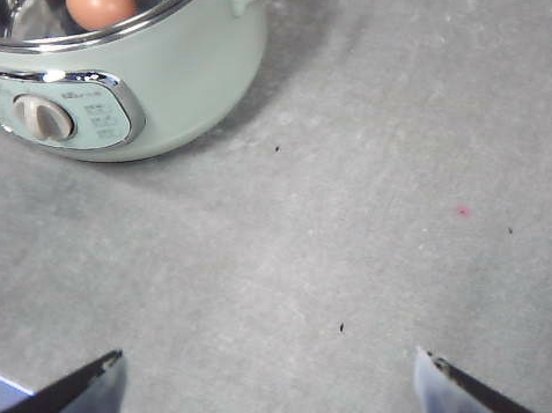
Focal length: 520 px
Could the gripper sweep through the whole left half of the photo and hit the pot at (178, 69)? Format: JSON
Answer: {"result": "yes"}
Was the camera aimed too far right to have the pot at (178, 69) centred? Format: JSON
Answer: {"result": "yes"}
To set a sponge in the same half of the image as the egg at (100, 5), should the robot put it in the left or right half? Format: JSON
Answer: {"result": "left"}
